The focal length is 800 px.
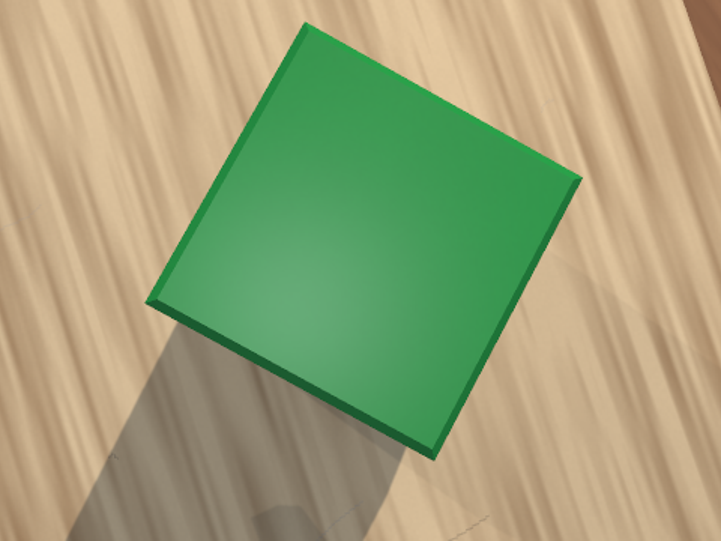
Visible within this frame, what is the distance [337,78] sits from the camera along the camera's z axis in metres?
0.100

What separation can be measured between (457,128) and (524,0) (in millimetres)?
57

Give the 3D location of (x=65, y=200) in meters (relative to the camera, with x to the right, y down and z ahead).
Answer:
(-0.051, -0.012, 0.136)

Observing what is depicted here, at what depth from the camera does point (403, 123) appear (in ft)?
0.330

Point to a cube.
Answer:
(365, 241)

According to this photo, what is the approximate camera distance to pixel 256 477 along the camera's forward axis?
136mm

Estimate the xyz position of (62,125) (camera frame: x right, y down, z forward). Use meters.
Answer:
(-0.052, -0.025, 0.137)

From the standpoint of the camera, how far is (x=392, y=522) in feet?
0.453

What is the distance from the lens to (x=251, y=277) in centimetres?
9.8

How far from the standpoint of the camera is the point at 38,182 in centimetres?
13.6

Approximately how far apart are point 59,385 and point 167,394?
0.72 inches

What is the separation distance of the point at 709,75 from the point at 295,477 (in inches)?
4.16

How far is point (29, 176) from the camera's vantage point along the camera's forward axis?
0.136 metres

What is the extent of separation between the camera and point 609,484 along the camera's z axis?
0.142 metres

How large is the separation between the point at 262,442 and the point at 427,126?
6.5 cm
